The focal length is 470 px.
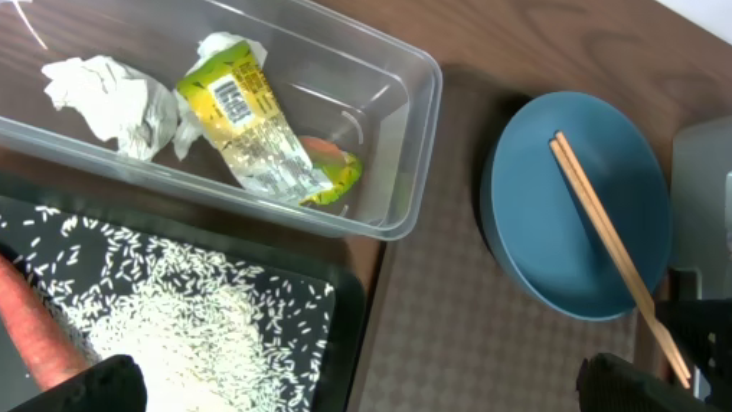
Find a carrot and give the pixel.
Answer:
(26, 320)

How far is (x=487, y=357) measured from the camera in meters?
0.406

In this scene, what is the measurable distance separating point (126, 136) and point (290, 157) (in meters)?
0.108

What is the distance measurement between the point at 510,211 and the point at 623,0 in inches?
12.48

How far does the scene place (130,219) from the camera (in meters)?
0.323

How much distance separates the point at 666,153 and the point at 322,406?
46.7 cm

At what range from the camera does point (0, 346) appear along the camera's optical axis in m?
0.285

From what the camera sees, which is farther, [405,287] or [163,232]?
[405,287]

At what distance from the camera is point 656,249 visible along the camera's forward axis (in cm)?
44.4

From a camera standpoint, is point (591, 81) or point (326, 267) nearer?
point (326, 267)

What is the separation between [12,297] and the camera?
0.917 feet

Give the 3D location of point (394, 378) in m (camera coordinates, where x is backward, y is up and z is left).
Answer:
(-0.373, -0.138, -0.022)

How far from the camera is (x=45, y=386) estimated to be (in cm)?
27.6

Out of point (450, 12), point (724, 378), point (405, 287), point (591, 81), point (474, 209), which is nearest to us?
point (724, 378)

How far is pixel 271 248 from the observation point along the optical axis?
0.353 meters

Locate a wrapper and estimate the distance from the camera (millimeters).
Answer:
(248, 120), 316 millimeters

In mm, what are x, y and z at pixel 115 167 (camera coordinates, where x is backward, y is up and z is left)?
(-272, 22, 147)

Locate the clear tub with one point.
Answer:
[392,170]

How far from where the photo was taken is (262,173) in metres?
0.329

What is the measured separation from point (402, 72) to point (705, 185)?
37.3cm
